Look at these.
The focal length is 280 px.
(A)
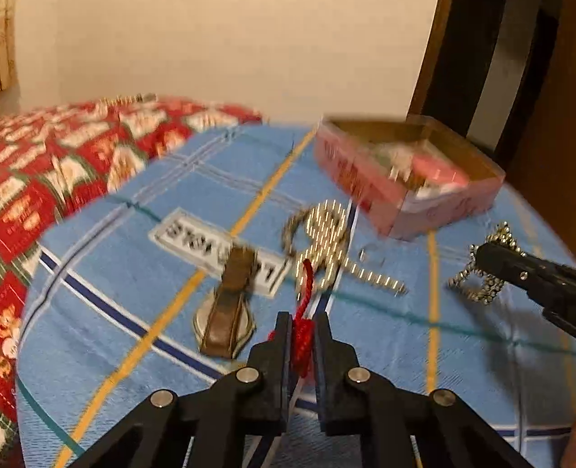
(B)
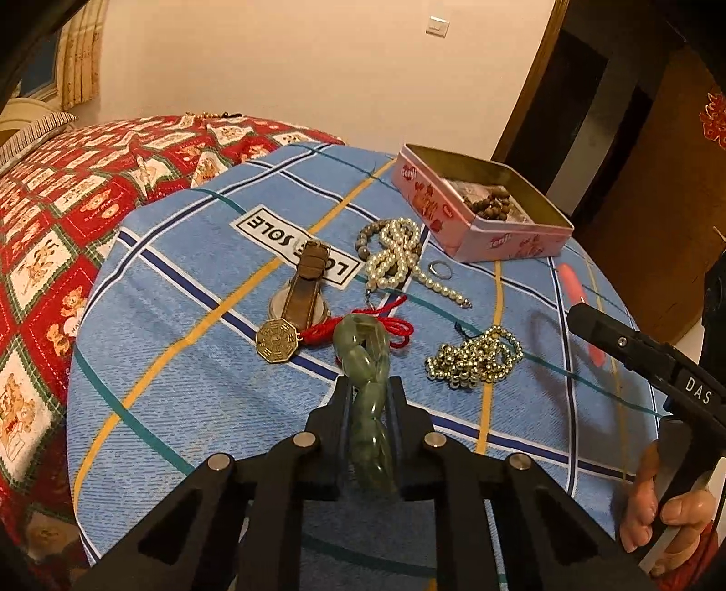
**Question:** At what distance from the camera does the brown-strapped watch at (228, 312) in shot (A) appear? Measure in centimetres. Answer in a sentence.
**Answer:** The image puts the brown-strapped watch at (228, 312) in shot (A) at a depth of 14.6 cm.

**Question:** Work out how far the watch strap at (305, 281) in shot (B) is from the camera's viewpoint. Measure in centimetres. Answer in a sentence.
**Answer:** The image puts the watch strap at (305, 281) in shot (B) at a depth of 16.1 cm.

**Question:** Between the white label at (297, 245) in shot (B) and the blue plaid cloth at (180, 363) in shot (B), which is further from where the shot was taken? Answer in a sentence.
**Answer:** Of the blue plaid cloth at (180, 363) in shot (B) and the white label at (297, 245) in shot (B), the more distant from the viewpoint is the white label.

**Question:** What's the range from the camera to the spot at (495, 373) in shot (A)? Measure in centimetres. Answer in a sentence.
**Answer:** The image puts the spot at (495, 373) in shot (A) at a depth of 13.2 cm.

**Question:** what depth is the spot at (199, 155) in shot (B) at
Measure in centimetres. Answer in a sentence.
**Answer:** The range from the camera to the spot at (199, 155) in shot (B) is 28.5 cm.

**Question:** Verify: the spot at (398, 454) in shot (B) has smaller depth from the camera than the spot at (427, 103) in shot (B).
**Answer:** Yep.

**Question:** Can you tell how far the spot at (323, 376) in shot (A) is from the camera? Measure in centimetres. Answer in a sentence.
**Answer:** Looking through the camera, the spot at (323, 376) in shot (A) is about 7.6 cm away.

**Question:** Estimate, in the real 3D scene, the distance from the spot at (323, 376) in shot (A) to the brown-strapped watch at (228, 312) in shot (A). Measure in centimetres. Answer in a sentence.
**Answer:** The straight-line distance between the spot at (323, 376) in shot (A) and the brown-strapped watch at (228, 312) in shot (A) is 8.2 cm.

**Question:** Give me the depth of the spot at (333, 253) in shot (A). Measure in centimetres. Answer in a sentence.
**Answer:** The spot at (333, 253) in shot (A) appears at a camera distance of 18.2 cm.

